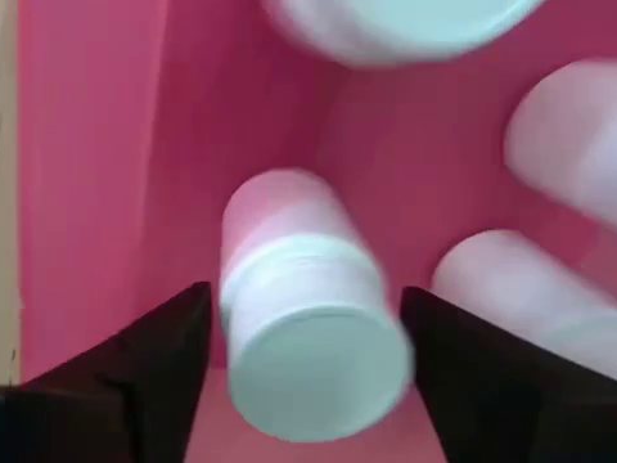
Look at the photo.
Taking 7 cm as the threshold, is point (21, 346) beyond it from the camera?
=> yes
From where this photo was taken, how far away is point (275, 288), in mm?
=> 77 mm
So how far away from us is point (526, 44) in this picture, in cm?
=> 13.1 cm
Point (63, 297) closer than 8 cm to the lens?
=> no
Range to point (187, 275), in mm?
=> 146 mm
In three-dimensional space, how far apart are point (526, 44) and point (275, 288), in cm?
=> 11.3 cm
